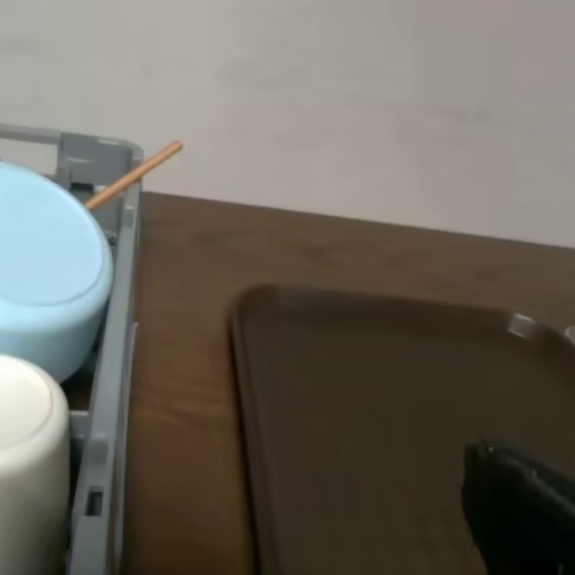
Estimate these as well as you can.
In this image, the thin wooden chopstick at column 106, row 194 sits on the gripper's left.
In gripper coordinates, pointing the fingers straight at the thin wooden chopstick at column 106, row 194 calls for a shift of 72 mm to the left and 25 mm down.
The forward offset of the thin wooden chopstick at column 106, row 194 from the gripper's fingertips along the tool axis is 274 mm.
